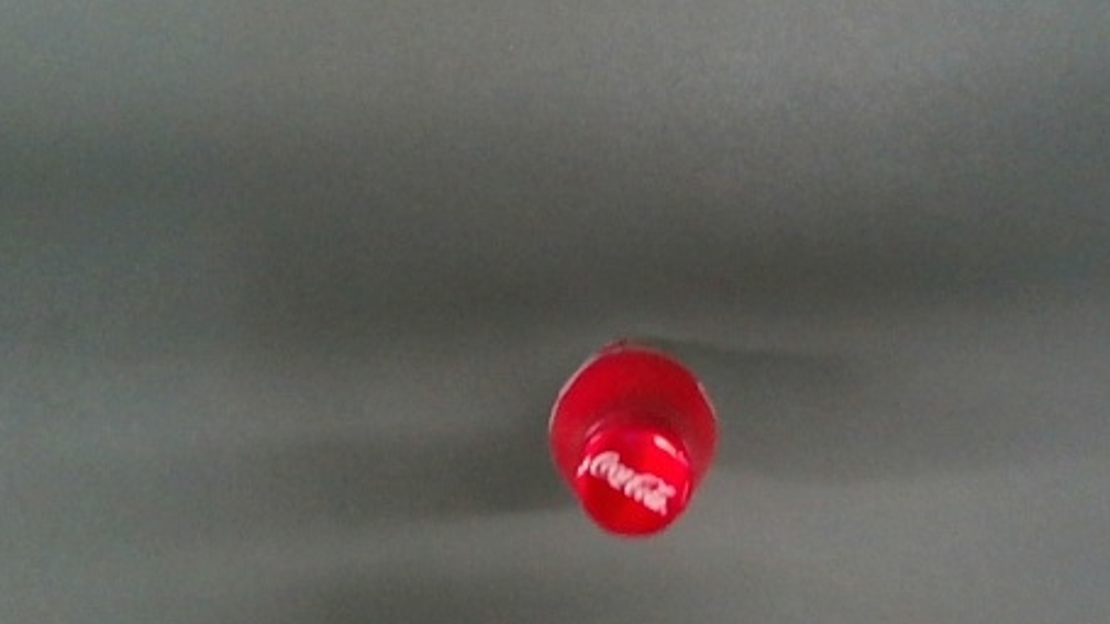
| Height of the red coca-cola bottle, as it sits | 183 millimeters |
